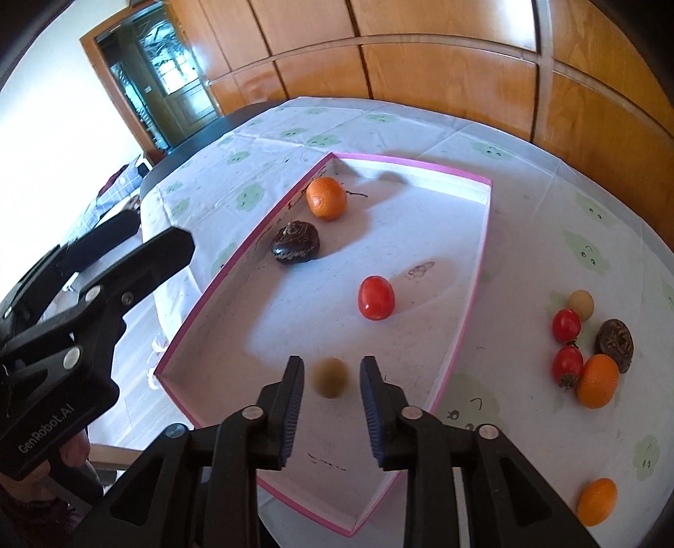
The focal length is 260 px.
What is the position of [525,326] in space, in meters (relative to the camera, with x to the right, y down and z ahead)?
(0.147, 0.024, 0.157)

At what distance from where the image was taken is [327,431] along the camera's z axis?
15.1 centimetres

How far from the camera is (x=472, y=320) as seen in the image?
0.560 feet

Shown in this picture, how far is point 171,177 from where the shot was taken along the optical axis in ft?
1.715

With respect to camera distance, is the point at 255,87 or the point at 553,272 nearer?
the point at 553,272

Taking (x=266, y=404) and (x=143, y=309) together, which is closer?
(x=266, y=404)

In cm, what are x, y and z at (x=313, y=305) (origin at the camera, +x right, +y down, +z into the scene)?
(-1.4, 0.9, 20.3)

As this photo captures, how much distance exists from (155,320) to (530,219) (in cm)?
134.2

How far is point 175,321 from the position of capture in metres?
0.239

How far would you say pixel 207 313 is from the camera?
0.675ft

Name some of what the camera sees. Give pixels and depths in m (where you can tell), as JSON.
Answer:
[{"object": "orange", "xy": [596, 380]}, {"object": "small tan fruit", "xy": [330, 376], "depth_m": 0.169}, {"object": "red tomato", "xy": [377, 298], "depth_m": 0.169}, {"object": "dark wrinkled fruit", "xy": [295, 242], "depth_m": 0.210}, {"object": "pink tray", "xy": [435, 309], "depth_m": 0.178}]

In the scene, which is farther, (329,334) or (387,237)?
(387,237)

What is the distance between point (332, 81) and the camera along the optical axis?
0.509 metres

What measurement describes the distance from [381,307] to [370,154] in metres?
0.245

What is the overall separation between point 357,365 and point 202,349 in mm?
136

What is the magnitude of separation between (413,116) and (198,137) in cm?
71.9

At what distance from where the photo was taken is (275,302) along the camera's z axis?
213 millimetres

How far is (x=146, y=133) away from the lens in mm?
1674
